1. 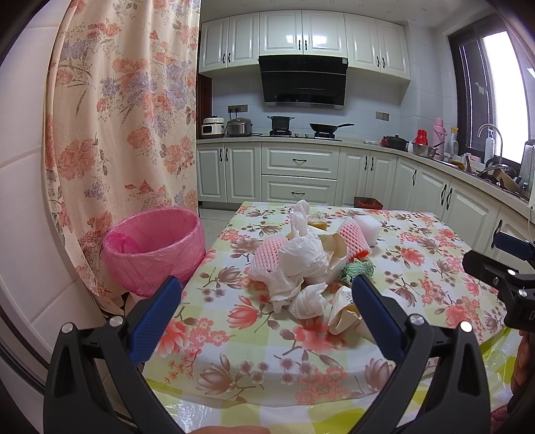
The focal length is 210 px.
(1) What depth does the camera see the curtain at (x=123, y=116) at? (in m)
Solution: 0.43
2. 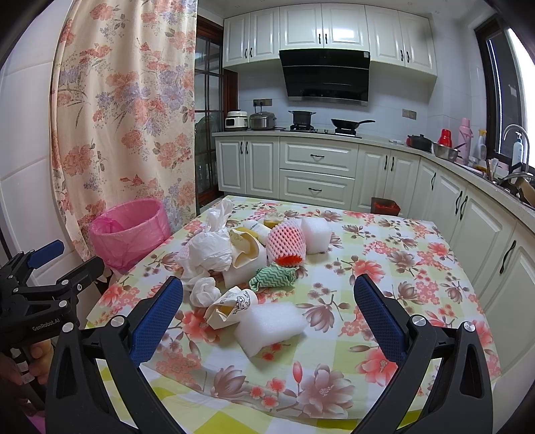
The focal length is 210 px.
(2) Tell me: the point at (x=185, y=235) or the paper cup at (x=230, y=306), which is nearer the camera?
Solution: paper cup at (x=230, y=306)
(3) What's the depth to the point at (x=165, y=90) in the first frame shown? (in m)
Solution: 0.56
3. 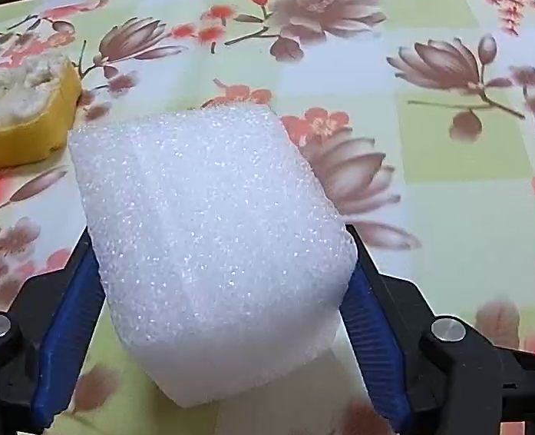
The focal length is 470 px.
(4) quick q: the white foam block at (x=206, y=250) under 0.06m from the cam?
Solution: no
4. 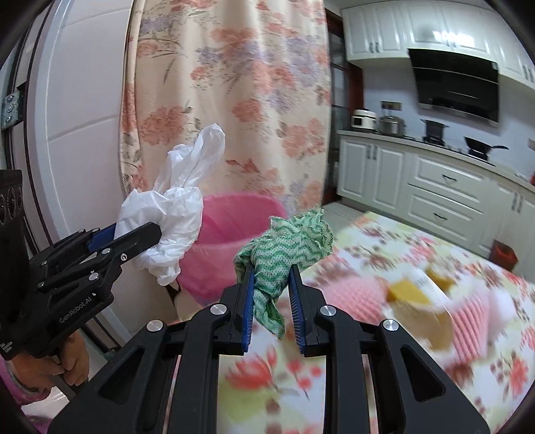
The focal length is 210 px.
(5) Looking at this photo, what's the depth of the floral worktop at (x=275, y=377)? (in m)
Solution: 0.18
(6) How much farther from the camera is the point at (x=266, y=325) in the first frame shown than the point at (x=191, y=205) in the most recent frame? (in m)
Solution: 0.13
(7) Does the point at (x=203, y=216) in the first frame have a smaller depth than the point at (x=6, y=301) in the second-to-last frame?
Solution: no
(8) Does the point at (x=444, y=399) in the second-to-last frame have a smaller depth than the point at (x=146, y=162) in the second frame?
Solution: yes
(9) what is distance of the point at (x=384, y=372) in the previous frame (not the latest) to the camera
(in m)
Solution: 0.08
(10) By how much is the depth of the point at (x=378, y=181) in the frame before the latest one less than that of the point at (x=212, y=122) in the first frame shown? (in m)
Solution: 1.82
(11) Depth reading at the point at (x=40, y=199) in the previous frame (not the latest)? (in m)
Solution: 0.20
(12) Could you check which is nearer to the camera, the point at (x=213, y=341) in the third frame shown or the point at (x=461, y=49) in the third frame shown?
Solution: point at (x=213, y=341) in the third frame shown
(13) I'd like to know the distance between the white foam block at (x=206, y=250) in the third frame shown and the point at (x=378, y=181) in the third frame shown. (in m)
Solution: 0.11
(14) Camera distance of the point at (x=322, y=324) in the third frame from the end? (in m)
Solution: 0.29
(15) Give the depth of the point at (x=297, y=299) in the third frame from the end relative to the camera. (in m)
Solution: 0.34
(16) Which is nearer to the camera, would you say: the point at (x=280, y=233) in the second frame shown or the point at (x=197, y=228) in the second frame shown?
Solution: point at (x=280, y=233) in the second frame shown
